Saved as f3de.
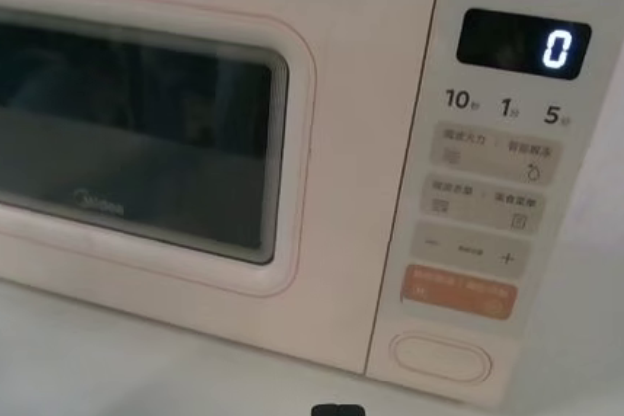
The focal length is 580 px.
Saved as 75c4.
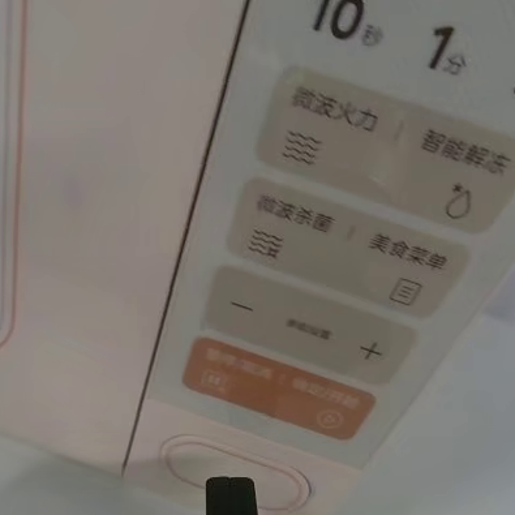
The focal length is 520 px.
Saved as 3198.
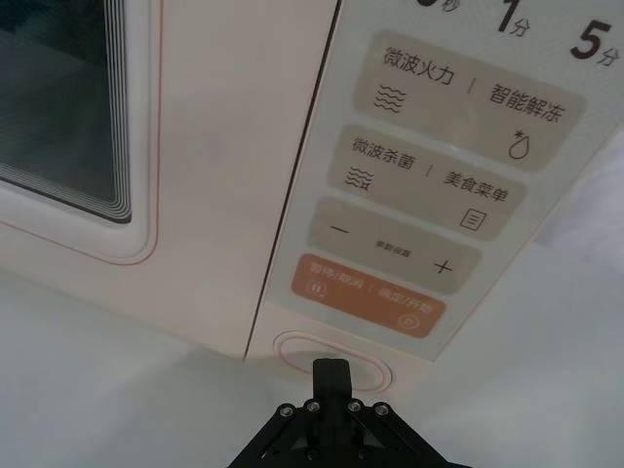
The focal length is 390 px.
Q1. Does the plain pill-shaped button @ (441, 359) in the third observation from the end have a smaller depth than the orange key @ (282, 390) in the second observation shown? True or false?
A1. False

